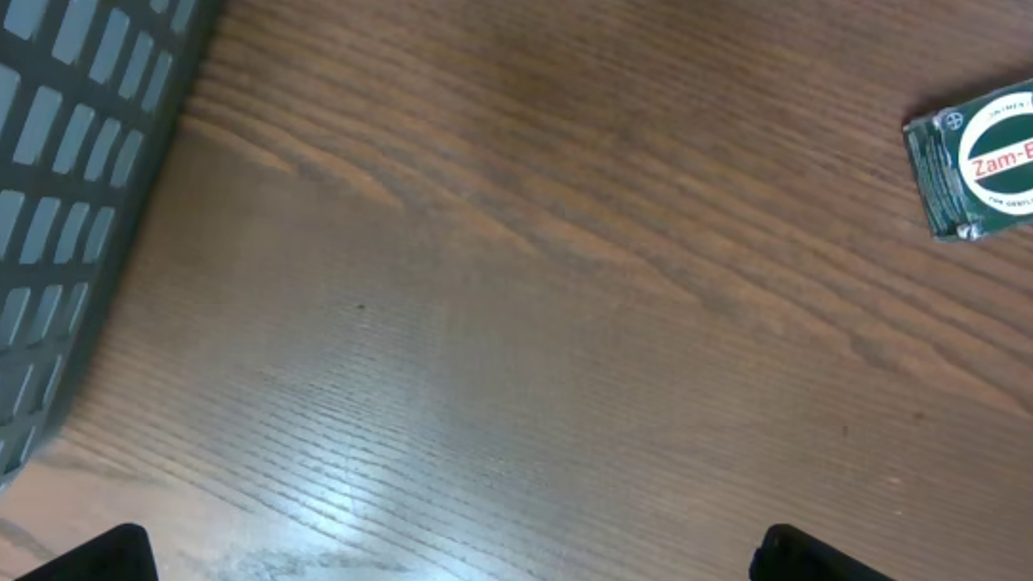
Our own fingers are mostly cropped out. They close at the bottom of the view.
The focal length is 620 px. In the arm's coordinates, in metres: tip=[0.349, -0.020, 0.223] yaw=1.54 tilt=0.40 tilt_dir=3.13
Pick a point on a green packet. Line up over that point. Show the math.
Green packet: at (980, 144)
Where the gripper would land: (450, 382)
Offset right in the image ≈ 0.246 m
Offset up in the image ≈ 0.117 m
Image right, in the arm's axes = (cos(yaw), sin(yaw)) = (cos(1.54), sin(1.54)) = (0.031, 1.000)
Image up, in the arm's axes = (-sin(yaw), cos(yaw)) = (-1.000, 0.031)
Move = offset right × image right + offset up × image up = 0.246 × (0.031, 1.000) + 0.117 × (-1.000, 0.031) = (-0.109, 0.250) m
New position = tip + move = (0.349, -0.020) + (-0.109, 0.250) = (0.240, 0.230) m
Distance to move = √((-0.109)² + 0.250²) = 0.273 m
Already lined up (within 0.02 m)? 0.273 ≥ 0.02, so no
